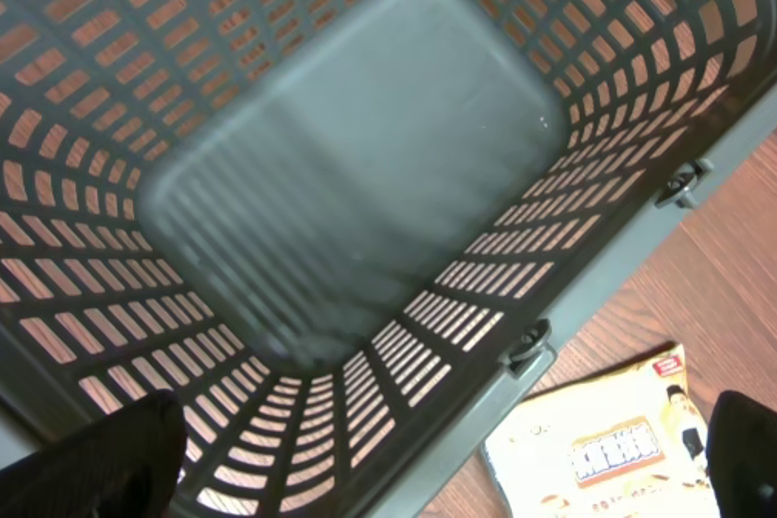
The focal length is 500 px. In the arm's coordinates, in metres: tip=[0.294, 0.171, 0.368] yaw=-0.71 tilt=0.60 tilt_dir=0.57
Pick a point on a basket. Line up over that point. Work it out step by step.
Basket: at (318, 176)
Going straight down, the gripper lands at: (358, 325)
Offset right in the picture: about -0.039 m
Offset up in the picture: about 0.131 m
Picture right, in the arm's axes = (cos(yaw), sin(yaw)) = (cos(-0.71), sin(-0.71)) = (0.758, -0.652)
Picture up, in the arm's axes = (-sin(yaw), cos(yaw)) = (0.652, 0.758)
Move = offset right * picture right + offset up * picture up = -0.039 * (0.758, -0.652) + 0.131 * (0.652, 0.758) = (0.056, 0.125) m
Target = tip + move = (0.294, 0.171) + (0.056, 0.125) = (0.350, 0.296) m
Distance to move = sqrt(0.056^2 + 0.125^2) = 0.137 m
Lined up before moving (within 0.02 m)? 0.137 >= 0.02, so no
